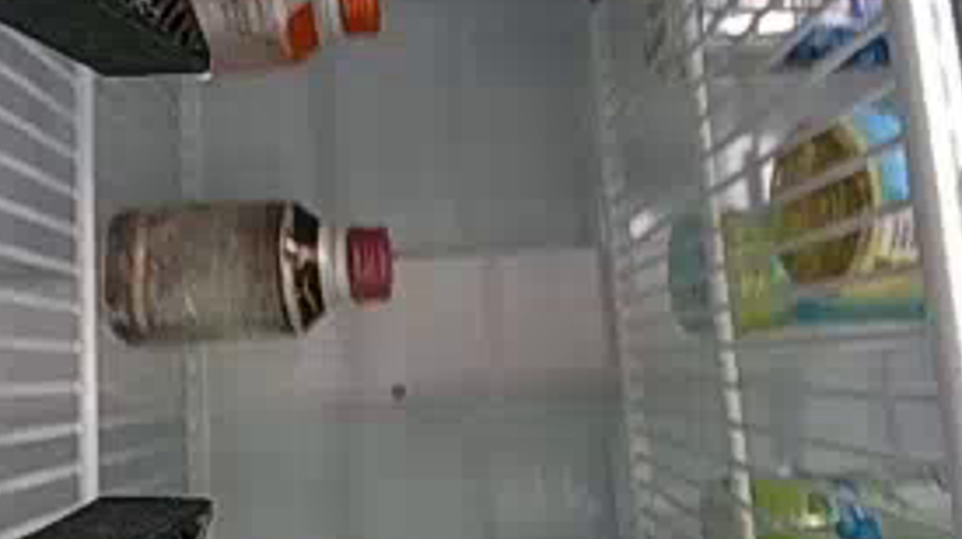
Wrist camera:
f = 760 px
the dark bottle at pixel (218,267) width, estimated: 61 mm
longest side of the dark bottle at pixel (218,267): 125 mm
